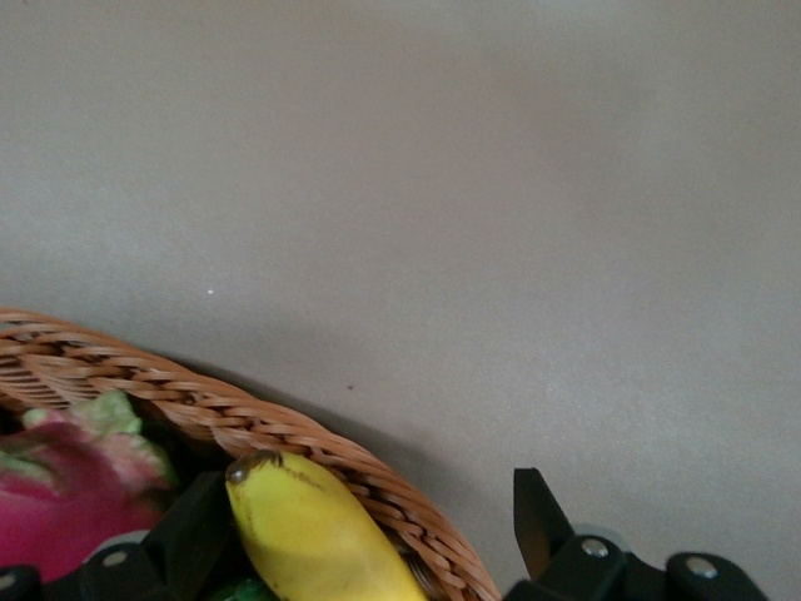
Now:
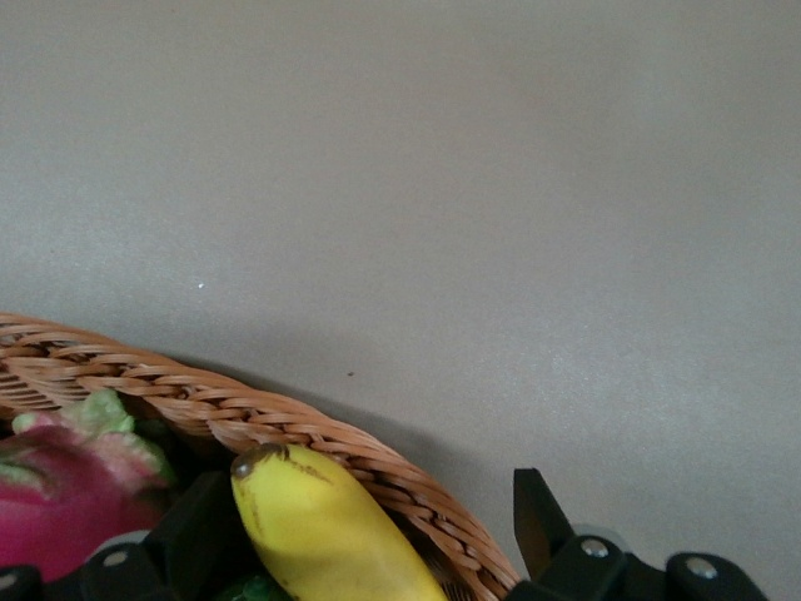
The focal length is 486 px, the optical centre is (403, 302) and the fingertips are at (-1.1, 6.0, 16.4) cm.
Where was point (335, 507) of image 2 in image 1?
[326, 513]
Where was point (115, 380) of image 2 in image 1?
[126, 382]
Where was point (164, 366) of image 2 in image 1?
[173, 372]
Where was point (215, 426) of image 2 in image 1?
[219, 432]
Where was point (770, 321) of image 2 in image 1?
[761, 361]
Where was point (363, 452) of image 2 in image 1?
[360, 467]
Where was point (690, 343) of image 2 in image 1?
[682, 378]
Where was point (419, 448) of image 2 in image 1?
[413, 465]
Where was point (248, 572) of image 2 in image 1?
[240, 575]
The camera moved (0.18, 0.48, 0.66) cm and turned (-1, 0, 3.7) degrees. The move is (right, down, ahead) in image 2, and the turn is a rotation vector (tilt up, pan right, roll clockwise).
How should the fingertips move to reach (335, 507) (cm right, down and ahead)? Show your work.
Same point in image 1: (326, 513)
Lens distortion: small
Without the rotation = (326, 513) rotated by (1, 0, -3.7) degrees = (340, 507)
Parallax in x = 340 - 335 = 5 px, too small to triangulate
Depth ≈ 13.4 cm
Right of the camera = (x - centre x) · depth / focal length = (335 - 403) · 13.4 / 486 = -1.9 cm
Down from the camera = (y - centre y) · depth / focal length = (507 - 302) · 13.4 / 486 = 5.7 cm
Offset = (right, down, depth) - fingertips = (-1.9, 5.7, 13.4) - (-1.1, 6.0, 16.4) = (-0.8, -0.3, -3.0) cm
Between the fingers? maybe
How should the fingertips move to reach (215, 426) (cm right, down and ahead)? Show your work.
Same point in image 1: (219, 432)
Lens distortion: small
Without the rotation = (219, 432) rotated by (1, 0, -3.7) degrees = (228, 434)
Parallax in x = 228 - 215 = 13 px
Pixels from centre = 228 - 403 = -175 px
Depth = (focal length · move right - pixels from centre · move ahead) / parallax = (486 · 0.18 - (-175) · 0.66) / 13 = (87.48 - (-115.5)) / 13 = 202.98 / 13 = 15.6 cm
Right of the camera = (x - centre x) · depth / focal length = (215 - 403) · 15.6 / 486 = -6.0 cm
Down from the camera = (y - centre y) · depth / focal length = (426 - 302) · 15.6 / 486 = 4.0 cm
Offset = (right, down, depth) - fingertips = (-6.0, 4.0, 15.6) - (-1.1, 6.0, 16.4) = (-4.9, -2.0, -0.8) cm
Between the fingers? no
